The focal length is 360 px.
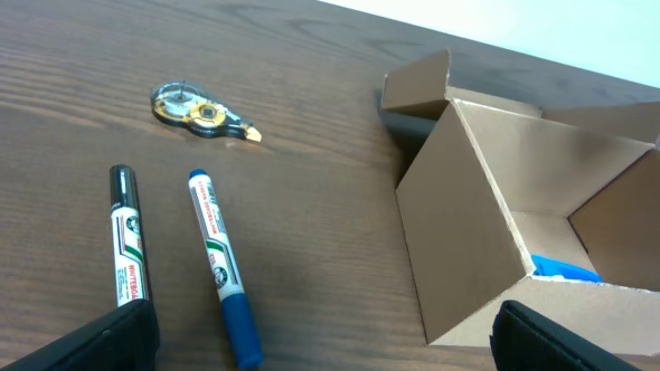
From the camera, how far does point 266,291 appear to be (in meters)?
0.228

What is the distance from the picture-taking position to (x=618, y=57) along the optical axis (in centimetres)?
66.5

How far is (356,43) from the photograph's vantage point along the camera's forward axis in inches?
19.42

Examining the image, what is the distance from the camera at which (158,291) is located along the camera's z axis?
0.209 m

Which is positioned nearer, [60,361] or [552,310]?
[60,361]

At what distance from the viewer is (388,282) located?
25.8 cm

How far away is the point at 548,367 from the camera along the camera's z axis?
0.073 m

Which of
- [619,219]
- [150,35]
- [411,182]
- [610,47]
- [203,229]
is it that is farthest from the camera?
[610,47]

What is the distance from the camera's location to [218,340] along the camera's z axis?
201 millimetres

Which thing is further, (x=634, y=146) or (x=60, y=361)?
(x=634, y=146)

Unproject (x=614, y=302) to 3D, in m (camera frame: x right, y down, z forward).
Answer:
(0.151, 0.062, 0.193)

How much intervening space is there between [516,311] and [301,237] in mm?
188

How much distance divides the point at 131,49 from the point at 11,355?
11.20 inches

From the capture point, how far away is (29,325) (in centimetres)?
18.0

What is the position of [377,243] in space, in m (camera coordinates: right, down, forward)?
(0.036, 0.044, 0.278)

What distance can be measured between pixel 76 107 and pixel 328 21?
13.76 inches

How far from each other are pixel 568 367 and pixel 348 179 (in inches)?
9.94

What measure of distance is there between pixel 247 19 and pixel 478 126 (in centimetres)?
32.2

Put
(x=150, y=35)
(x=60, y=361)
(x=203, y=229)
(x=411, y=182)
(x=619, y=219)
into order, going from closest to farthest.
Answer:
(x=60, y=361) < (x=203, y=229) < (x=411, y=182) < (x=619, y=219) < (x=150, y=35)

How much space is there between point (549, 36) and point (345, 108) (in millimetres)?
469

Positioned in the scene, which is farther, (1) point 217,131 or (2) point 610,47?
(2) point 610,47

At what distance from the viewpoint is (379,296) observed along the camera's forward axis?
248mm

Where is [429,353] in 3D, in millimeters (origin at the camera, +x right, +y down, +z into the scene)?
(63, 108, 231)
